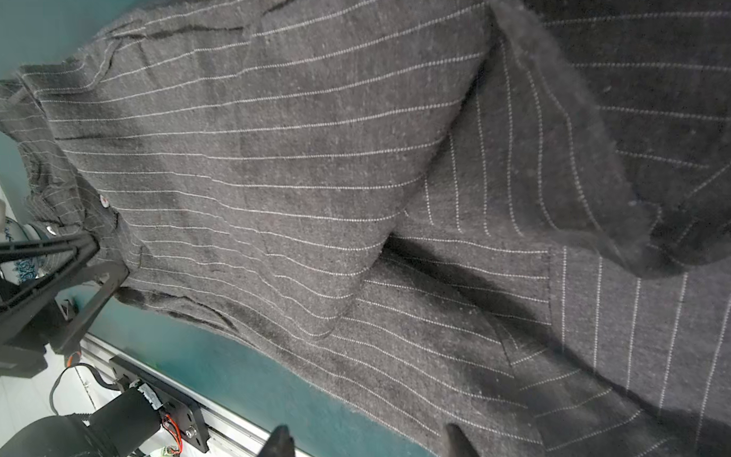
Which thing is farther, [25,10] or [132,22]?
[25,10]

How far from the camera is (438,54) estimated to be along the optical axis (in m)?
0.11

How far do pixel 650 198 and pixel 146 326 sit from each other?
44.8 cm

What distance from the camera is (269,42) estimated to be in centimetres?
14.4

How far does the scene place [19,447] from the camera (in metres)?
0.33

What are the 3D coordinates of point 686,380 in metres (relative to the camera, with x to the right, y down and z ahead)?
(0.118, 0.053, 0.133)

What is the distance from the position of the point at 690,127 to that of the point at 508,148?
4.8cm

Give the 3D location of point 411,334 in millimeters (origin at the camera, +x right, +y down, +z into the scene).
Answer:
(21, 46, 162)

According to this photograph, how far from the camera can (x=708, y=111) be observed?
0.347 feet

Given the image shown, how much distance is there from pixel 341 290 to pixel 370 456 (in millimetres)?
155

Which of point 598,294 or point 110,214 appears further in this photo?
point 110,214

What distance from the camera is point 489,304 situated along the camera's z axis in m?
0.17

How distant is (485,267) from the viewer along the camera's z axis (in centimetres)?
16.1

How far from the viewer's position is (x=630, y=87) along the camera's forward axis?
114 mm

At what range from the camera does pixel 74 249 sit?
11.33 inches

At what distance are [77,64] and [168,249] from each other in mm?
131

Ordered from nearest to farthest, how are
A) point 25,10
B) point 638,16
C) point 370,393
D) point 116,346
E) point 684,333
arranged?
1. point 638,16
2. point 684,333
3. point 370,393
4. point 25,10
5. point 116,346

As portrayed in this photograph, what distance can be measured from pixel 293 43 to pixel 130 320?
40.6 centimetres

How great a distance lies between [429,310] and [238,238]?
113mm

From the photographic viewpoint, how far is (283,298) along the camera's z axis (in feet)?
0.64

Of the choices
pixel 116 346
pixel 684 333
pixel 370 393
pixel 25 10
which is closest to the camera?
pixel 684 333

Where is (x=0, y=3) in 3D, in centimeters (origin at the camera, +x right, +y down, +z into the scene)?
(-33.2, -19.0, 32.1)

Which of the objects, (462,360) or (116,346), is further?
(116,346)
